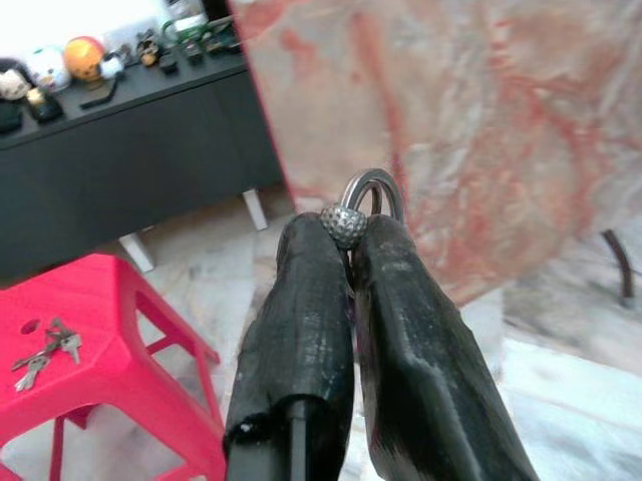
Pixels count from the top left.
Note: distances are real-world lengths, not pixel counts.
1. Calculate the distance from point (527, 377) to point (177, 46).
49.7 in
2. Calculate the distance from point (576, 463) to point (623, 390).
7.5 in
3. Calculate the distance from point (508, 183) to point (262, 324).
24.0 in
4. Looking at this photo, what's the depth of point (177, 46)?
46.6 in
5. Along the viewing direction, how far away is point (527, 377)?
33.8 in
